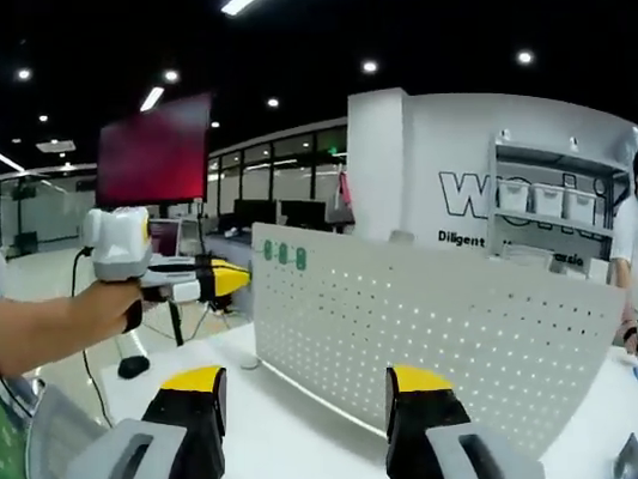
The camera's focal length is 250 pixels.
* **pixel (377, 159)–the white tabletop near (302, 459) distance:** 108 in.
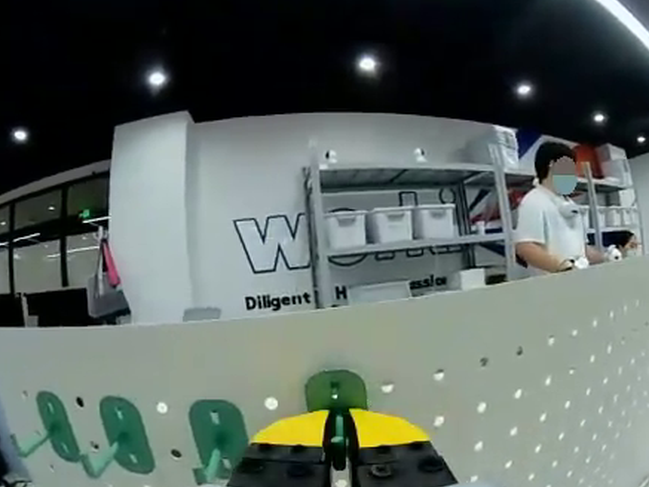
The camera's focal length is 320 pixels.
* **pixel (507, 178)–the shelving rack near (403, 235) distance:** 49 in.
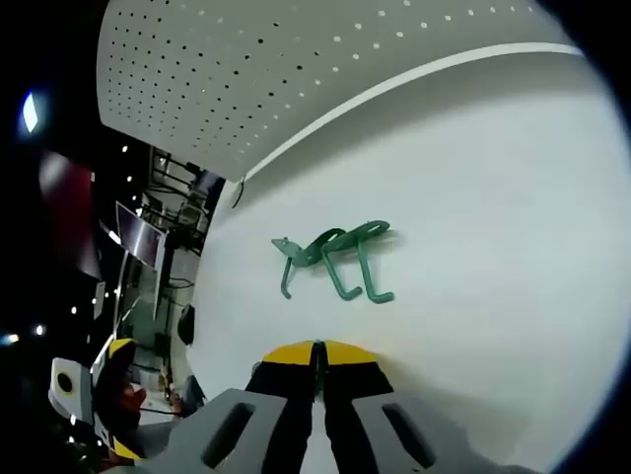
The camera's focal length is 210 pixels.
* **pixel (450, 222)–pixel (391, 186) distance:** 2 in.
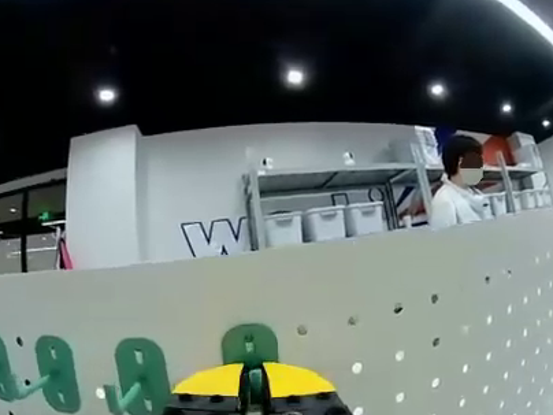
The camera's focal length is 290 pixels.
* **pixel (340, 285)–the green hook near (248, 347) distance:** 2 in.
